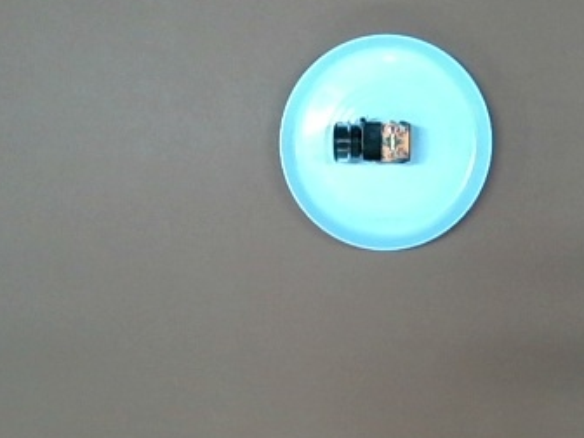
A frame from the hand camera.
**How far from the camera would you say the orange switch at pixel (372, 143) is in inches? A rough figure will do. Format: JSON**
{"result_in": 23}

**How about the blue plate at pixel (435, 205), does it exceed 10 in across? Format: JSON**
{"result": false}

**the depth at the blue plate at pixel (435, 205) in inches? A rough figure will do. Format: JSON**
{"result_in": 24}

